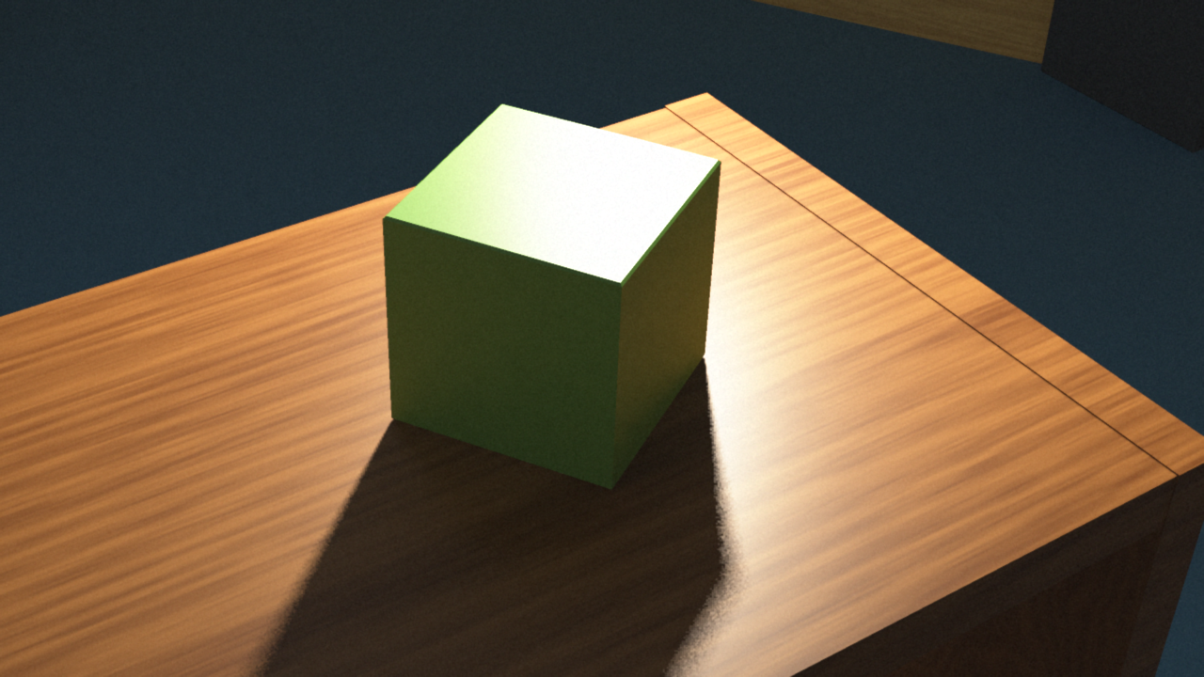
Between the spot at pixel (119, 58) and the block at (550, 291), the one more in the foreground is the block at (550, 291).
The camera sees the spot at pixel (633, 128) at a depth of 53.8 cm.
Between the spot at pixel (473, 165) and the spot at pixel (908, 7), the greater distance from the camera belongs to the spot at pixel (908, 7).
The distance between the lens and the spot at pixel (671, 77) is 289.0 cm.
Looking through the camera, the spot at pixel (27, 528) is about 39.1 cm away.
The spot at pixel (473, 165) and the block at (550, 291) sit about 4.4 cm from each other.
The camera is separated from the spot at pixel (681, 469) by 41.4 cm.
